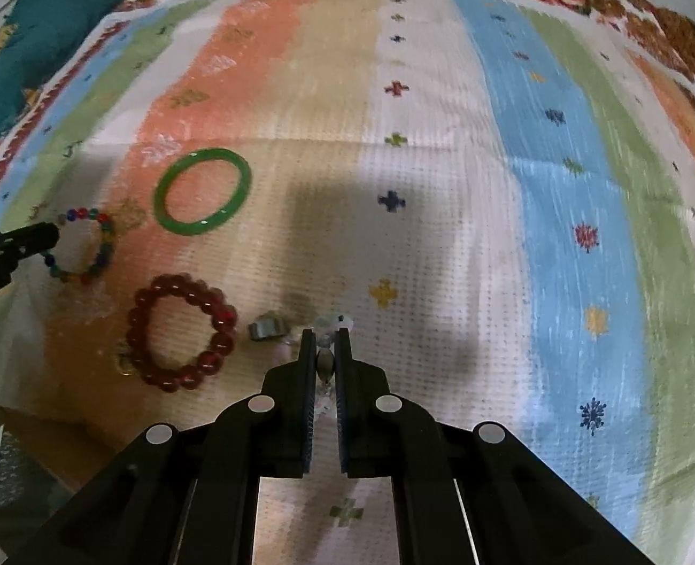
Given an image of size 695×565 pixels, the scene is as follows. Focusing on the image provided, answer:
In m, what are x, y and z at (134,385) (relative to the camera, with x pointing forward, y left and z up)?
(0.158, 0.124, -0.063)

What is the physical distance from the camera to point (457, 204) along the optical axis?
19.2 centimetres

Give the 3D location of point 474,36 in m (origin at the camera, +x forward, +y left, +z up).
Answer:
(0.279, -0.152, 0.280)

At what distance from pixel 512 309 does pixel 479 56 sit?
26.6 cm

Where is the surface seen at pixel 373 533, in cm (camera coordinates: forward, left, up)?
(12.4, -1.4, -12.1)

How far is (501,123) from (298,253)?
0.19 meters

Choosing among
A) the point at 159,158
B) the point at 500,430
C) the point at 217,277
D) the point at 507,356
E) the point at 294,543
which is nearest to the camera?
the point at 500,430

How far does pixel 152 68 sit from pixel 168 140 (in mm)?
175

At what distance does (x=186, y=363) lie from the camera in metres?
0.16

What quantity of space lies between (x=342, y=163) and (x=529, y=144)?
14.8 centimetres

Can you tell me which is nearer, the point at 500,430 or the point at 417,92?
the point at 500,430

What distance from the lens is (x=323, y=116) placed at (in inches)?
9.03

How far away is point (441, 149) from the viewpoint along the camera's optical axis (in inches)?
8.23

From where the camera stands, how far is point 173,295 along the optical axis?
0.18m

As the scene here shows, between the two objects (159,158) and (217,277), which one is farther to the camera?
(159,158)

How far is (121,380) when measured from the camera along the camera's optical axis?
15.9 cm

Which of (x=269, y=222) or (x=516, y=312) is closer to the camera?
(x=516, y=312)

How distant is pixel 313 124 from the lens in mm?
226

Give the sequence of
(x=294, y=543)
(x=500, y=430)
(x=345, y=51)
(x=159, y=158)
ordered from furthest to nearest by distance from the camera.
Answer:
1. (x=345, y=51)
2. (x=159, y=158)
3. (x=294, y=543)
4. (x=500, y=430)

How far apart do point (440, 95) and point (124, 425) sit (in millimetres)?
330

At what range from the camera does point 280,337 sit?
16.9cm

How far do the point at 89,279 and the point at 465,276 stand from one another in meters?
0.25

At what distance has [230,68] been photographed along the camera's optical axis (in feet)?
0.88
